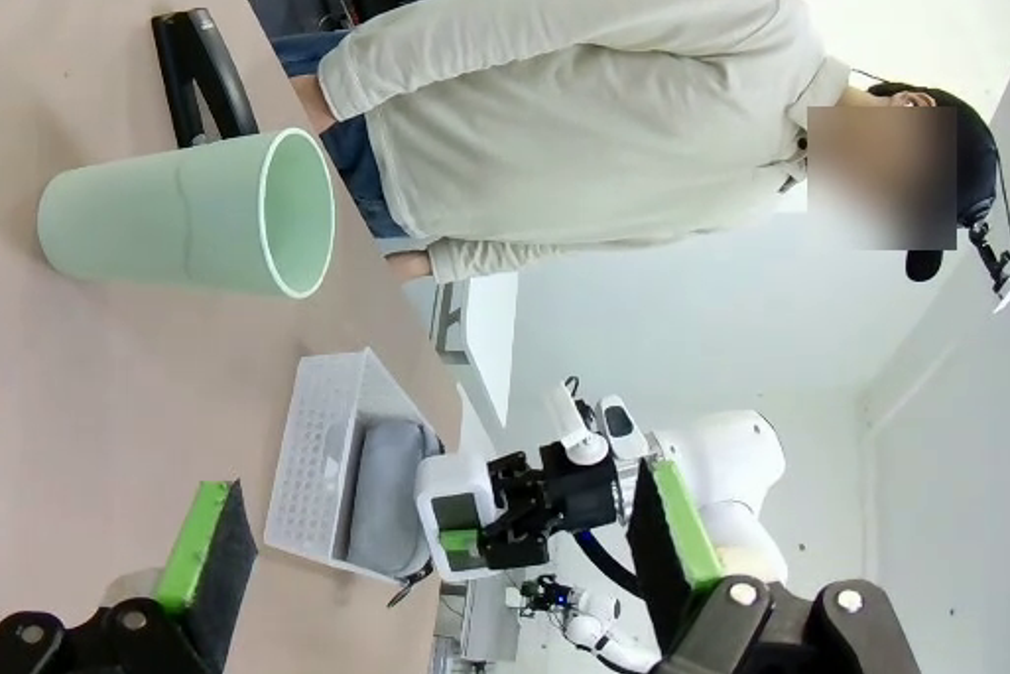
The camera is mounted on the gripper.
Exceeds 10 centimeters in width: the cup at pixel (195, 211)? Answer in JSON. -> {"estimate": false}
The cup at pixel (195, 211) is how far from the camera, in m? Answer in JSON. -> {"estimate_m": 0.333}
